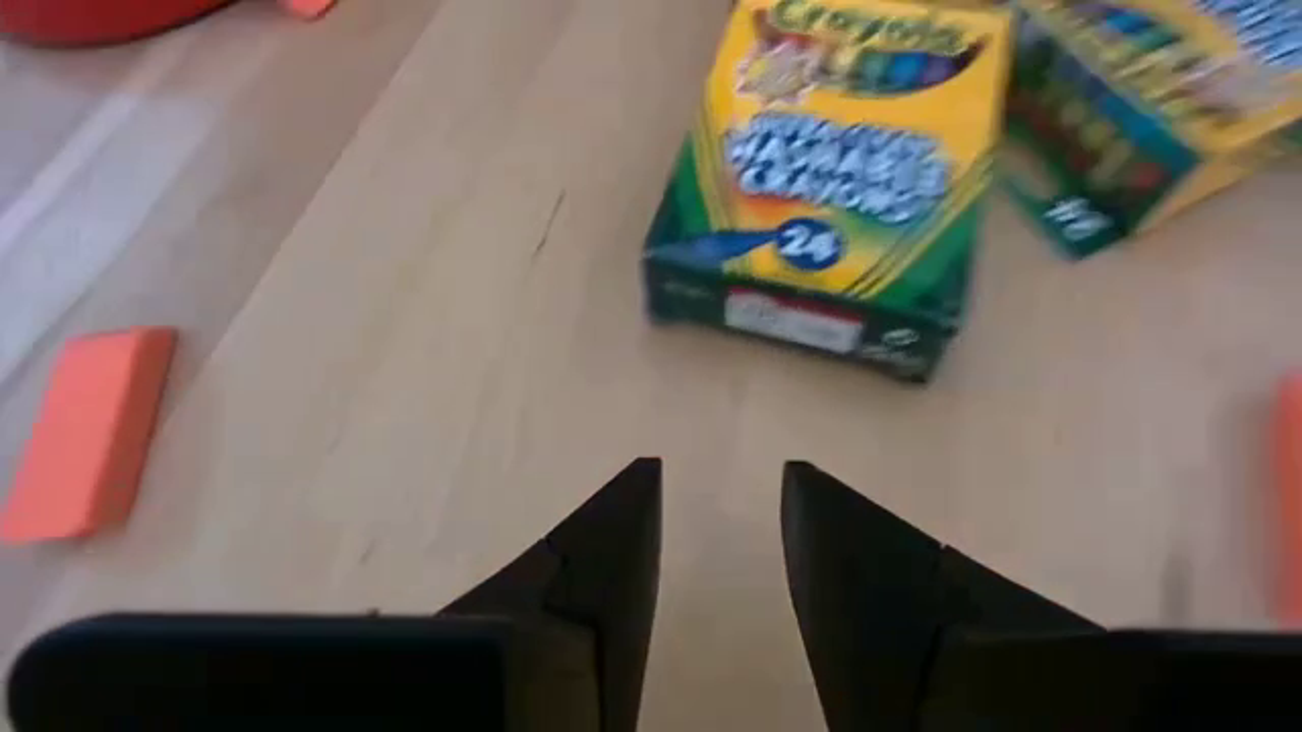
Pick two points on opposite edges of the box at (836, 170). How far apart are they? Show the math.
Physical size ~ 7.1 cm
Endpoints: (688, 139), (983, 201)
Size in the image = sqrt((983 - 688)**2 + (201 - 139)**2) = 301 px
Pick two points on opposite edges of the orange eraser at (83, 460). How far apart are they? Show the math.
Physical size ~ 5.2 cm
Endpoints: (56, 537), (130, 330)
Size in the image = sqrt((130 - 56)**2 + (537 - 330)**2) = 220 px
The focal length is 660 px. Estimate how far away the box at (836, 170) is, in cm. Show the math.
Depth = focal length * physical size / size in the image = 660 * 7.1 / 301 = 15.6 cm
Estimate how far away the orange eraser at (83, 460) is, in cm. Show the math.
Depth = focal length * physical size / size in the image = 660 * 5.2 / 220 = 15.6 cm
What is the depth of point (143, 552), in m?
0.155
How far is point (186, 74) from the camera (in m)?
0.226
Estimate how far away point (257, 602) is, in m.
0.148
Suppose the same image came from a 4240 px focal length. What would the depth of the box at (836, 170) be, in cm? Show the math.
Depth = focal length * physical size / size in the image = 4240 * 7.1 / 301 = 100.0 cm
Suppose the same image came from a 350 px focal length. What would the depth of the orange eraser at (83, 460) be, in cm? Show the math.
Depth = focal length * physical size / size in the image = 350 * 5.2 / 220 = 8.3 cm
